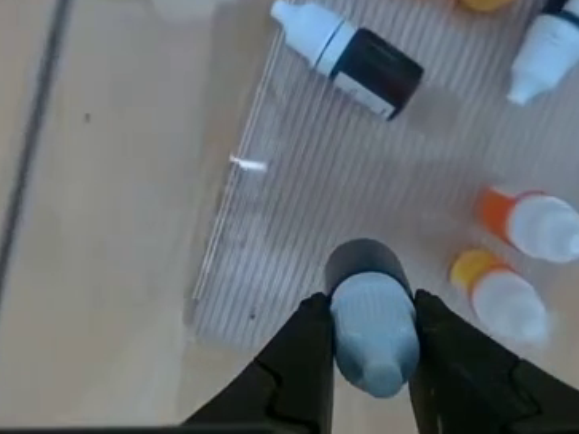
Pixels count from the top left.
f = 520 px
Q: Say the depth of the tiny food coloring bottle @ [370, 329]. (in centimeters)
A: 8.7
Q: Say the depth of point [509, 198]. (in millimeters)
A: 157
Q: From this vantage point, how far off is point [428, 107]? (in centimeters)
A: 17.1
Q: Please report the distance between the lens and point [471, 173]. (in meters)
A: 0.174
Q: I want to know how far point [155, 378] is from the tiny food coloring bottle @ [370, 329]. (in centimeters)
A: 13.1
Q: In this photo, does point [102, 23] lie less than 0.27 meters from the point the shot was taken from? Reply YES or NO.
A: YES
